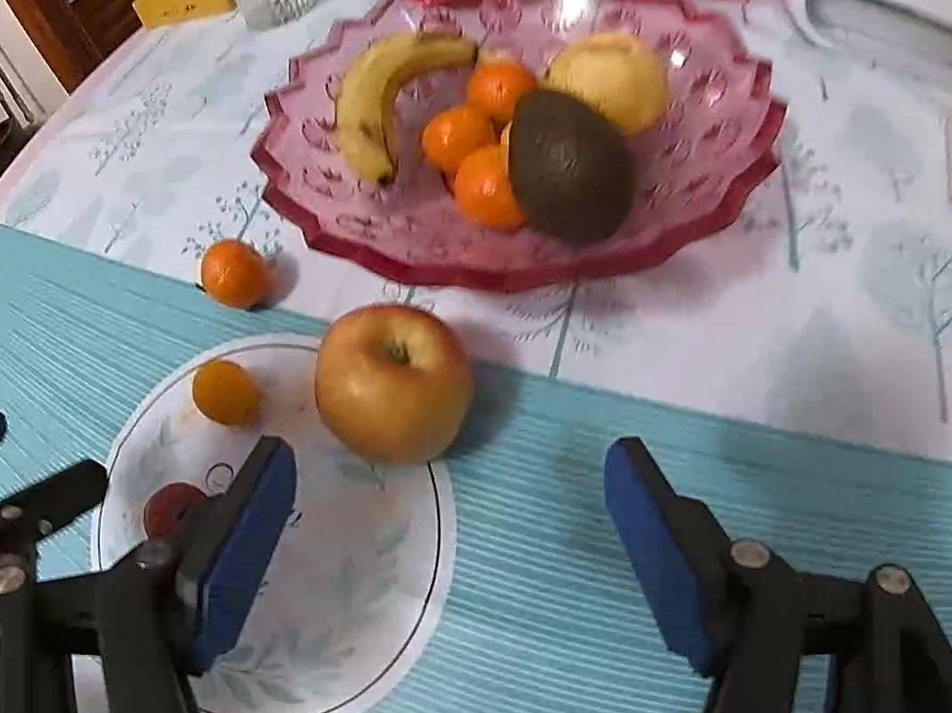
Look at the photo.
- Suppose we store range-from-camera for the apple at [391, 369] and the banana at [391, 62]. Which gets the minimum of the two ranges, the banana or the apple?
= the apple
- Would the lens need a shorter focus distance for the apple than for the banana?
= yes
